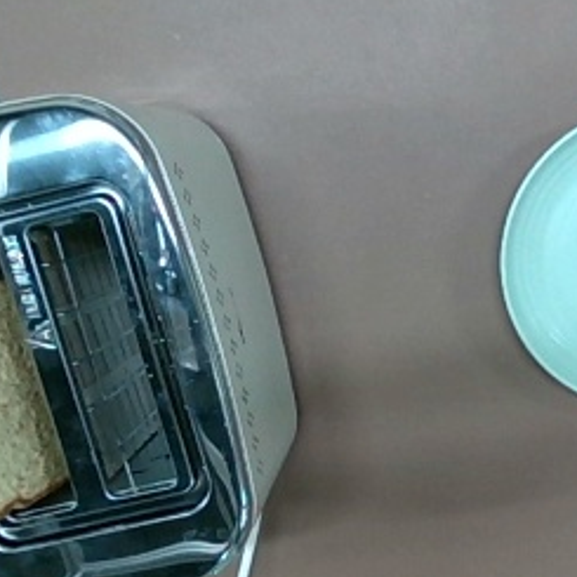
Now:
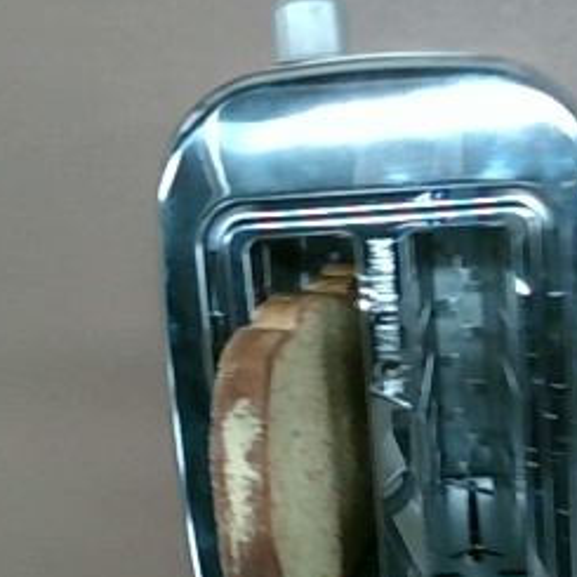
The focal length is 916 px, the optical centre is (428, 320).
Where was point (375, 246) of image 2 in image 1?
[7, 241]
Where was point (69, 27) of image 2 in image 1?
out of view
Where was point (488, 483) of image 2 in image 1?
[129, 395]
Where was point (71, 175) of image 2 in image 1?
out of view
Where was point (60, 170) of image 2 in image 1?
out of view
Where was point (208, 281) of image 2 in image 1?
out of view
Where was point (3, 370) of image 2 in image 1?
out of view
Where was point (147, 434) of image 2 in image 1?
out of view
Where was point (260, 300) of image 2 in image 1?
out of view
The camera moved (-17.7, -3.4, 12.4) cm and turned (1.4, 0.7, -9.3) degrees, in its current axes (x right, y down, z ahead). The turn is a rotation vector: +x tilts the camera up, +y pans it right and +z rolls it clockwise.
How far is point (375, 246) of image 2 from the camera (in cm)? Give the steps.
Same point in image 1: (7, 241)
Lens distortion: small
Corrected for the turn = (7, 241) rotated by (-1.4, -0.7, 9.3) degrees = (11, 195)
Disparity in x = 11 - 375 = -364 px
Pixels from centre = 11 - 428 = -417 px
Depth = (focal length × move right - pixels from centre × move ahead) / disparity = (916 × (-17.7) - (-417) × 12.4) / (-364) = (-16213.2 - (-5170.8)) / (-364) = -11042.4 / (-364) = 30.3 cm
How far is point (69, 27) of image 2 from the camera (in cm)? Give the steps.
Same point in image 1: out of view, so can't triangulate
Depth by eye ≈ 46.5 cm
